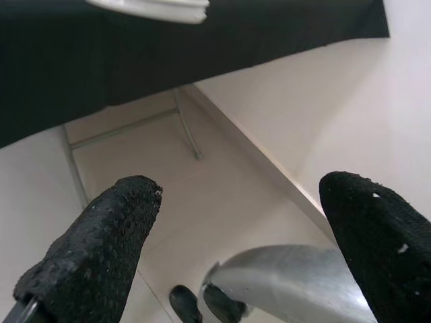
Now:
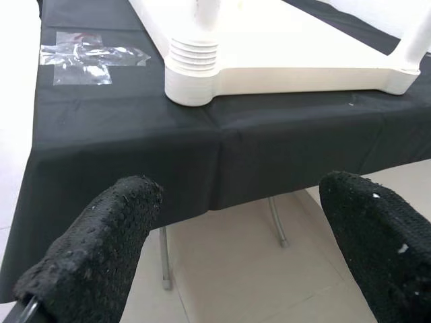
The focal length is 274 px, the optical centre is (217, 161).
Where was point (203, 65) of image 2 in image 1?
out of view
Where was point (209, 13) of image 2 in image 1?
out of view
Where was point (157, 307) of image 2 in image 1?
hidden
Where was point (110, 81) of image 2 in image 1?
out of view
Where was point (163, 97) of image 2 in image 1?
out of view
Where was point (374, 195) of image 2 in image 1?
on the gripper
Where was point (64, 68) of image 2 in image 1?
out of view
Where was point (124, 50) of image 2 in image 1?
out of view
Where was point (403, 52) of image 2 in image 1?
out of view
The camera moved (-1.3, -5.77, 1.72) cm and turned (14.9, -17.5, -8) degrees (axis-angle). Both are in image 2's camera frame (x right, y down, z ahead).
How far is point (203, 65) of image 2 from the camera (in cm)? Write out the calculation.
In image 1: out of view, so can't triangulate
Depth: about 25.0 cm
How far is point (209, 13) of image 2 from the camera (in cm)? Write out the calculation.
In image 1: out of view, so can't triangulate
Depth: about 22.7 cm
